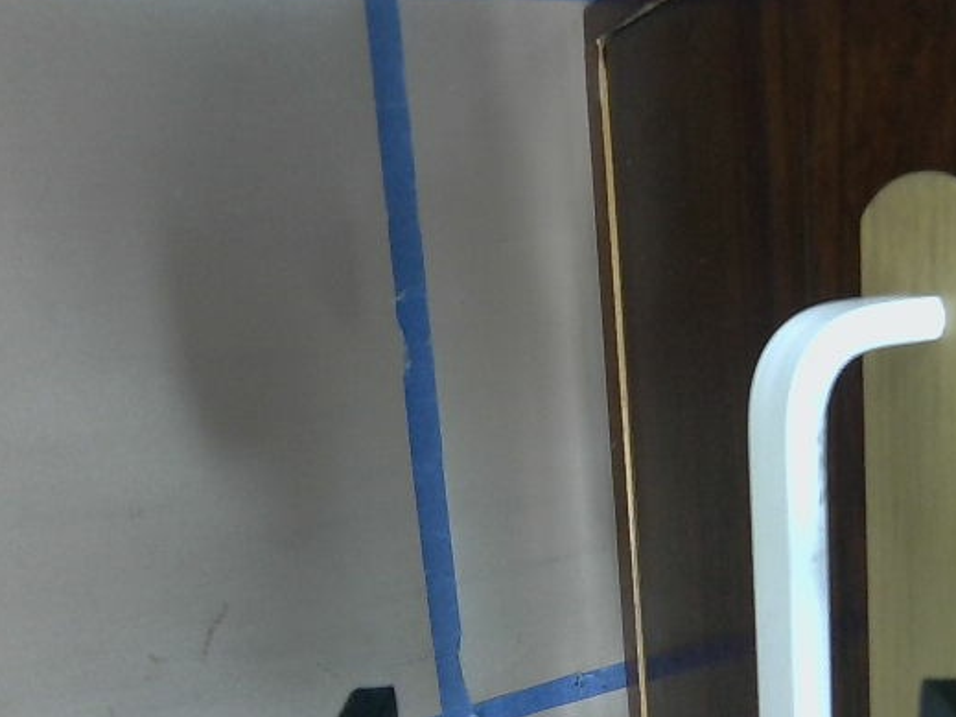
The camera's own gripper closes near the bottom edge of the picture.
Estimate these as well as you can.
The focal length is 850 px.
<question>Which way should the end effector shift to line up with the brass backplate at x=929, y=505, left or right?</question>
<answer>Right, I think.</answer>
